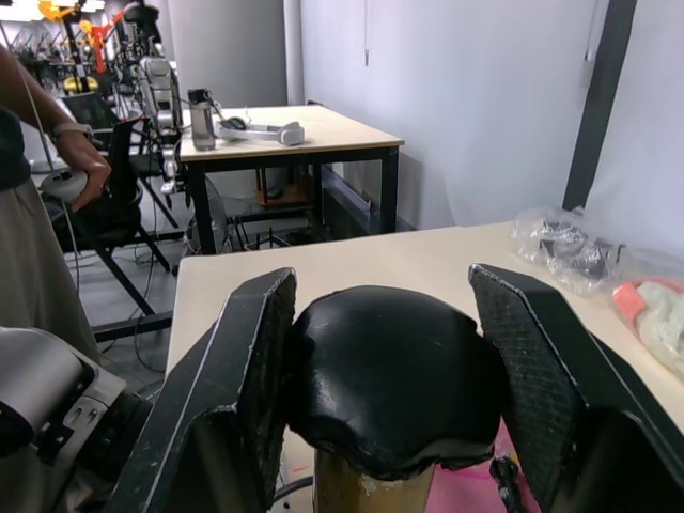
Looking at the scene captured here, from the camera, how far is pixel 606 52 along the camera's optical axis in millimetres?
890

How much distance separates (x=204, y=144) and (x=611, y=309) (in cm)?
116.8

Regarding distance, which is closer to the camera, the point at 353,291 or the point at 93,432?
the point at 353,291

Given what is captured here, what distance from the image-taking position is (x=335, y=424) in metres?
0.068

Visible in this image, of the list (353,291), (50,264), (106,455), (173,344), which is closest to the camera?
(353,291)

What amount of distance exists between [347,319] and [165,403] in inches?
1.42

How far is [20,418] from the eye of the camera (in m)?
0.271

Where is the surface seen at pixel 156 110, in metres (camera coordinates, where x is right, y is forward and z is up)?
(-0.680, 1.536, 0.517)

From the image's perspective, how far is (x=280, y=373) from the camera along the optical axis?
78 mm

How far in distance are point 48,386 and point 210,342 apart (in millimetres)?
293

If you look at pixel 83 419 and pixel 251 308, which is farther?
pixel 83 419

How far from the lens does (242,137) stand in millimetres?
1430

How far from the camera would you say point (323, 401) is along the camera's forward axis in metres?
0.070

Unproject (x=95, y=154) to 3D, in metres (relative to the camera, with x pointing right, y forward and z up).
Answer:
(-0.469, 0.796, 0.185)

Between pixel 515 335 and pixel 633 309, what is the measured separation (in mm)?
619

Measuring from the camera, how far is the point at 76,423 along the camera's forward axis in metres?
0.290

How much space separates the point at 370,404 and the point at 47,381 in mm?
308

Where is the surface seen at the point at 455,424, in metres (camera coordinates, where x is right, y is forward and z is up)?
(0.018, 0.067, -0.028)

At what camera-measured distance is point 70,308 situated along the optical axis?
884 millimetres

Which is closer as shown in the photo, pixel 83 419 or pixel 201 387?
pixel 201 387

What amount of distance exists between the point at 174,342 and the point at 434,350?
0.552 metres

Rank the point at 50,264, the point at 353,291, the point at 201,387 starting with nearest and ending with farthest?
the point at 201,387, the point at 353,291, the point at 50,264

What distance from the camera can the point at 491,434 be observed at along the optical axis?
7.1 cm
